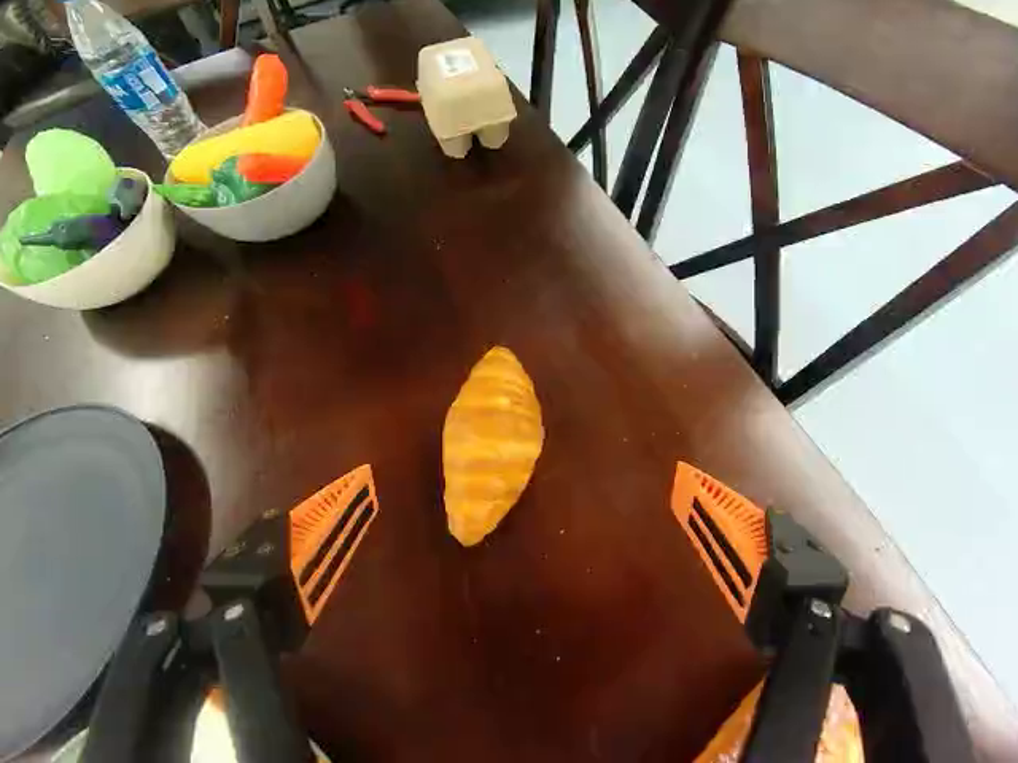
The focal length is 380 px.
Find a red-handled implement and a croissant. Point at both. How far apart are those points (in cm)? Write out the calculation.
Red-handled implement: pixel (382, 99), depth ~ 51.3 cm
Croissant: pixel (495, 445), depth ~ 24.1 cm
Gap in the image plane ~ 47.1 cm
Depth gap = 51.3 - 24.1 = 27.2 cm
Distance = sqrt(gap in the image plane**2 + depth gap**2) = sqrt(47.1**2 + 27.2**2) = 54.4 cm
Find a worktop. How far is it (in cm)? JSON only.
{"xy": [398, 302], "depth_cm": 35.5}
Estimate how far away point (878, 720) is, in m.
0.089
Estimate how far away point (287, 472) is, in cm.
28.8
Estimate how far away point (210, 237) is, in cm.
41.9
